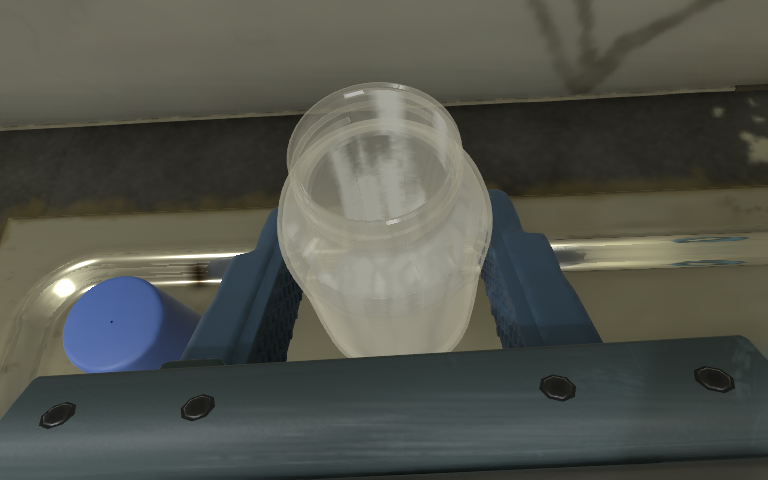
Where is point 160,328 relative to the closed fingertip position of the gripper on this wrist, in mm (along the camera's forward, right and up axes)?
(34, -90, -40)

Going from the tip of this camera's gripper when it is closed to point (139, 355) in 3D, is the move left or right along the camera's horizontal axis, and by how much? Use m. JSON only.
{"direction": "left", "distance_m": 0.095}

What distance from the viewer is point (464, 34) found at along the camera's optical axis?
0.273 metres

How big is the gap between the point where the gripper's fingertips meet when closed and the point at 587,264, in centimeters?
15.4

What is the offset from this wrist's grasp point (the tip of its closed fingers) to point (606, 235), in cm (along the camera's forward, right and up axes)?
(10.6, 11.7, -0.3)

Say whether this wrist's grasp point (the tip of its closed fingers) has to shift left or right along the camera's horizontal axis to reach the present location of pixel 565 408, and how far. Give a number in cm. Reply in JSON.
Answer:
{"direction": "right", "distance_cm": 2.2}

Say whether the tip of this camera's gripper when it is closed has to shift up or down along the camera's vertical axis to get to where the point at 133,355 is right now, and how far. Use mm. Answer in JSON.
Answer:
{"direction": "down", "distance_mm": 49}

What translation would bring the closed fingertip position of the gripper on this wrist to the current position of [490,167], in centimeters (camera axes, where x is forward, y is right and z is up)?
(13.3, 6.1, 3.8)

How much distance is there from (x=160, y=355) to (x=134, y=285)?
0.100 ft

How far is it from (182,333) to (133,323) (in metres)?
0.021

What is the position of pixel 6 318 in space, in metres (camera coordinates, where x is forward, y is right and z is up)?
(0.273, -0.204, -0.042)

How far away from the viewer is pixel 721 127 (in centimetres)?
29.8

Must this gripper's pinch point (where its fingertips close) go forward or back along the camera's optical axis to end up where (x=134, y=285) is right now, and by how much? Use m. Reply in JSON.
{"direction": "forward", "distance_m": 0.042}

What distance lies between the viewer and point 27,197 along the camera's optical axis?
1.023 feet

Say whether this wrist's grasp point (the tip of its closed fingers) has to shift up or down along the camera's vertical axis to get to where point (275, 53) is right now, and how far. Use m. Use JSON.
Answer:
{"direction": "up", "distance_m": 0.100}

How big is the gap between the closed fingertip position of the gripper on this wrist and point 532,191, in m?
0.151

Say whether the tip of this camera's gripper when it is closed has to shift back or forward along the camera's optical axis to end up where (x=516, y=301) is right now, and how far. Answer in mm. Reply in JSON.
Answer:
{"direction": "back", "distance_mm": 56}

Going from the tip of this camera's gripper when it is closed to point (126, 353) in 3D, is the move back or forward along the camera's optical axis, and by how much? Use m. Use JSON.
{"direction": "forward", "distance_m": 0.029}

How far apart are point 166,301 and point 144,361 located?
0.025 m

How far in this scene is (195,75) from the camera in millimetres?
298
